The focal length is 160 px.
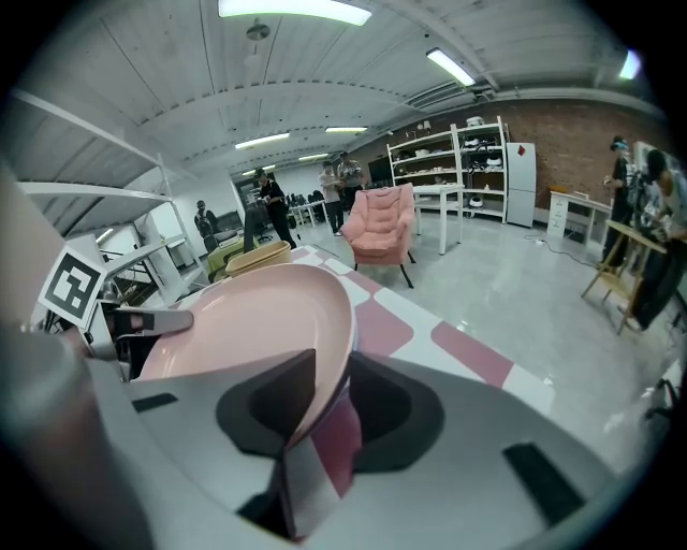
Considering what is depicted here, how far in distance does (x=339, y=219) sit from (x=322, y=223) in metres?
1.59

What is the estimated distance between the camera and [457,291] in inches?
47.87

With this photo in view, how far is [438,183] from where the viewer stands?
3.22 metres

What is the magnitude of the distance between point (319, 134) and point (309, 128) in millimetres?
688

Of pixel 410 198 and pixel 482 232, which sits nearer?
pixel 410 198

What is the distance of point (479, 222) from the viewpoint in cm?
244.4

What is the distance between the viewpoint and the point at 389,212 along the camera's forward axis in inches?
62.10

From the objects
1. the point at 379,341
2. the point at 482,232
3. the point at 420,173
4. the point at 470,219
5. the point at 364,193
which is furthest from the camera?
the point at 420,173

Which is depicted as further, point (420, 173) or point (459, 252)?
point (420, 173)

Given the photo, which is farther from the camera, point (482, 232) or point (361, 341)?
point (482, 232)

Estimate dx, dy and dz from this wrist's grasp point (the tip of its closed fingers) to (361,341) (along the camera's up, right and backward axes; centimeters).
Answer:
(-1.8, 3.6, -5.8)

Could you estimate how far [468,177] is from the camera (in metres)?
2.55

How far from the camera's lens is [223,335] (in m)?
0.17

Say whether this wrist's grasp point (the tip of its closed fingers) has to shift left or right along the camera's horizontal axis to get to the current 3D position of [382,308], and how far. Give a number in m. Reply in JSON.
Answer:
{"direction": "right", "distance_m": 0.069}

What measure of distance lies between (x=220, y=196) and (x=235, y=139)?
2.01 m

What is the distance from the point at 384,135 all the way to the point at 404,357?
5.90 m

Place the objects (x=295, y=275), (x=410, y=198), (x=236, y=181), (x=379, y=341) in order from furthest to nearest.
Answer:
(x=236, y=181), (x=410, y=198), (x=295, y=275), (x=379, y=341)

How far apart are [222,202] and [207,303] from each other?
5.76m

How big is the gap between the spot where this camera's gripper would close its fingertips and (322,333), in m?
0.04

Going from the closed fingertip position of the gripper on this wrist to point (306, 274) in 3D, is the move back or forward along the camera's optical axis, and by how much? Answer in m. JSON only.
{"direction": "forward", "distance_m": 0.076}

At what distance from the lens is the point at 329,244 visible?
121.35 inches

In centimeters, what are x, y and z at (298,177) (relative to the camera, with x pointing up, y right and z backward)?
(367.0, -133.4, -554.6)

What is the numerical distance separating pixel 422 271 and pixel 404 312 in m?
1.68

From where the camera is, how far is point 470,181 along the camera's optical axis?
257.3cm

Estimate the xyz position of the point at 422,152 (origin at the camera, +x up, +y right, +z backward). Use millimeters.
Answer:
(2994, 2155, -3113)

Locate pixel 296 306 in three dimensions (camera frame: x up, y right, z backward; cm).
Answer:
(-3.6, -4.1, -17.5)

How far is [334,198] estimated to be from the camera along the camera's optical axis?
3322 millimetres
